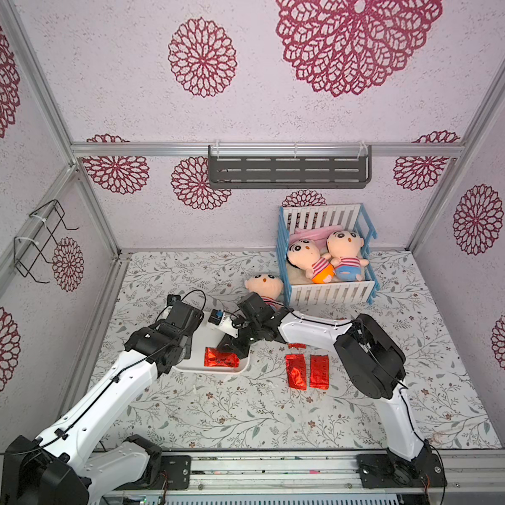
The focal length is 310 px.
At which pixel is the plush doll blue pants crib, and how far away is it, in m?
(346, 245), 1.027 m
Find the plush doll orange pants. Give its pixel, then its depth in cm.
(303, 254), 104.1 cm
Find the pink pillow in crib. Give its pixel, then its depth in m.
(318, 235), 1.136 m
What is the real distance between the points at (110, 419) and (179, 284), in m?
0.699
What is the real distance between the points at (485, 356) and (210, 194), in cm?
98.9
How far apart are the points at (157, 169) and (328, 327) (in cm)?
75.9
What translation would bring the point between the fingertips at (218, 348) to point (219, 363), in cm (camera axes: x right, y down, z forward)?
0.7, 4.0, -1.8
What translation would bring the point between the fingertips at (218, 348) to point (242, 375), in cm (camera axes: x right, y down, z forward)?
7.1, 7.6, -1.2
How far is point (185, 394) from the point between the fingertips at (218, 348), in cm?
15.5
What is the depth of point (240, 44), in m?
0.763
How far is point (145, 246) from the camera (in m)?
1.272
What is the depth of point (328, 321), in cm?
63.4
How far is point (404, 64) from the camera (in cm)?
80.1
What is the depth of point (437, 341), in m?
0.991
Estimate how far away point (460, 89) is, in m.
0.847
